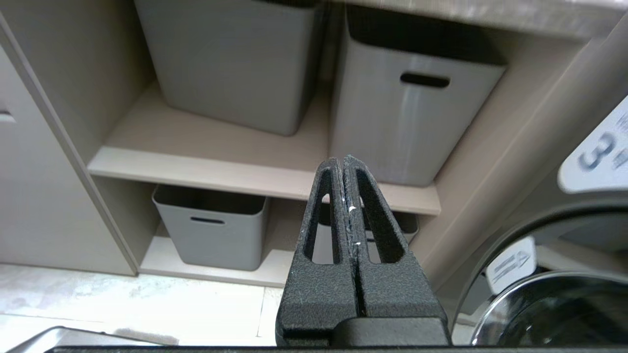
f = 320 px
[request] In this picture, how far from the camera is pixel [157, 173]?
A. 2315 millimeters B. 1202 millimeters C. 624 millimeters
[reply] C
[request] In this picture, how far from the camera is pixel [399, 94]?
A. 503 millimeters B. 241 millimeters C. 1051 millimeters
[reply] A
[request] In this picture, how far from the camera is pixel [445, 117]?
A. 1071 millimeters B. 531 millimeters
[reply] B
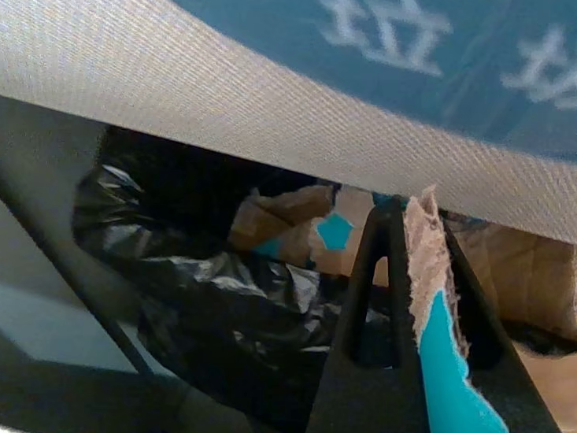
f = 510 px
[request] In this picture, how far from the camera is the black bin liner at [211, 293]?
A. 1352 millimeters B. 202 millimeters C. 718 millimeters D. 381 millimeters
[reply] B
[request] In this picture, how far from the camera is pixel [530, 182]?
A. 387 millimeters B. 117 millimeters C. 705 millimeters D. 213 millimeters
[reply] B
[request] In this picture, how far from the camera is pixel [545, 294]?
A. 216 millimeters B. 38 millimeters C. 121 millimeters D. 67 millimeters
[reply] A
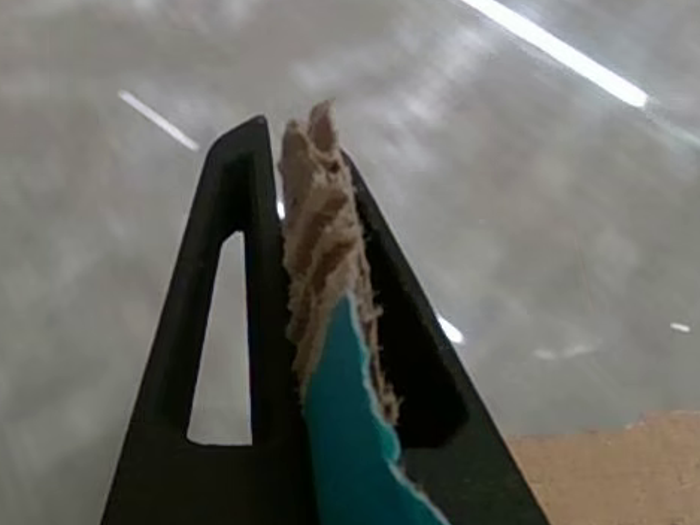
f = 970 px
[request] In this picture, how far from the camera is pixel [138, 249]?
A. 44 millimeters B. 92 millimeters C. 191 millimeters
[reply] C
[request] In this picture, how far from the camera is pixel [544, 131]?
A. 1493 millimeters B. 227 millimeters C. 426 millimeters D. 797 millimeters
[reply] B
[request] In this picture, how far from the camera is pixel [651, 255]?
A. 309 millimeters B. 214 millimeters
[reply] B
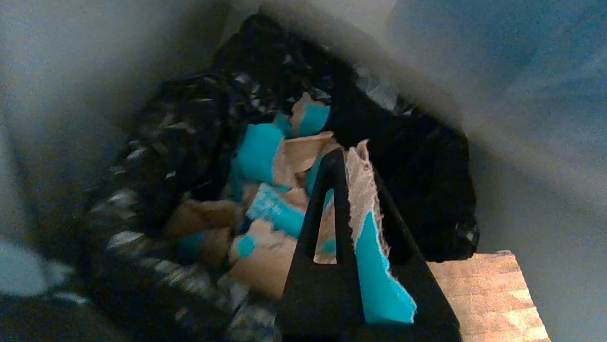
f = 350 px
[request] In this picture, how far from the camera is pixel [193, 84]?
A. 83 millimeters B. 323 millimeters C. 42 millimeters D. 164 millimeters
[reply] B
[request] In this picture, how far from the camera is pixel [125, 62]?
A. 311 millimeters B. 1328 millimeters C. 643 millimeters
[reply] A
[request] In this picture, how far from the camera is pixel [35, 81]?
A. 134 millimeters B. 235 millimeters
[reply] B
